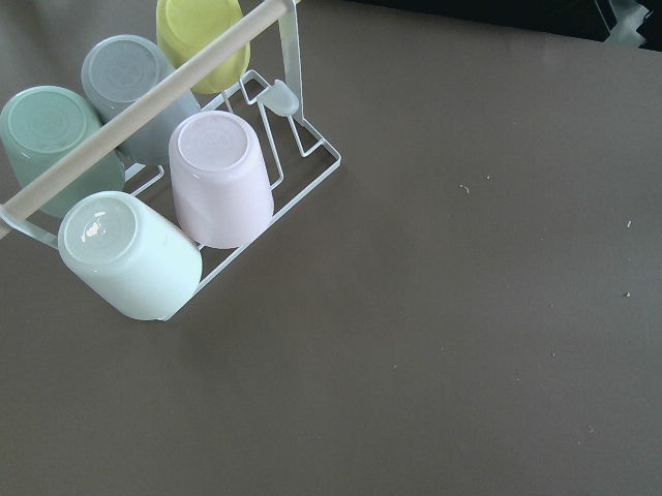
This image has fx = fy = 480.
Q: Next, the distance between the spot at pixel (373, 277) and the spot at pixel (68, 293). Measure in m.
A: Around 0.282 m.
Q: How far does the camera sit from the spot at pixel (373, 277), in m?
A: The spot at pixel (373, 277) sits about 0.457 m away.
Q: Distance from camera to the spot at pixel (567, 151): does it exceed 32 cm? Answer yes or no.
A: Yes
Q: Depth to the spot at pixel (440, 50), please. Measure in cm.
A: About 51.3 cm.
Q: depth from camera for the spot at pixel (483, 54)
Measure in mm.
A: It's about 514 mm away.
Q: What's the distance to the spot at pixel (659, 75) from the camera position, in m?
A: That's 0.517 m.
